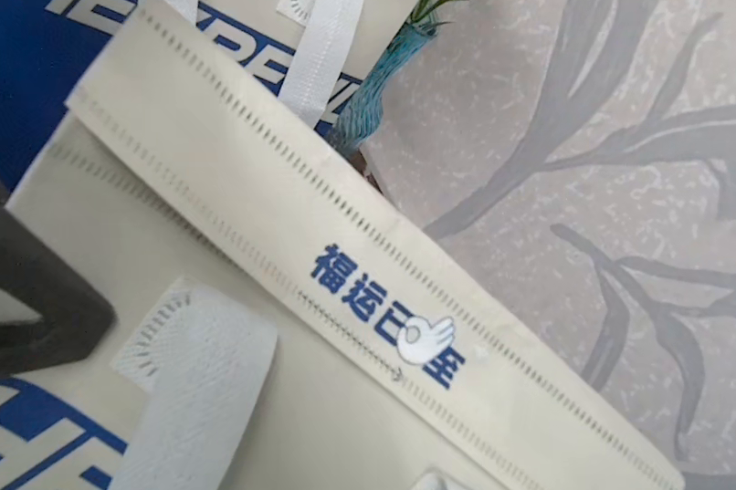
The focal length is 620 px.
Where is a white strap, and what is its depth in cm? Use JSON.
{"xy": [216, 358], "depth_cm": 14.2}
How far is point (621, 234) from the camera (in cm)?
55.7
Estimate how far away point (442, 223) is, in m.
0.67
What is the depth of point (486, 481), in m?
0.16
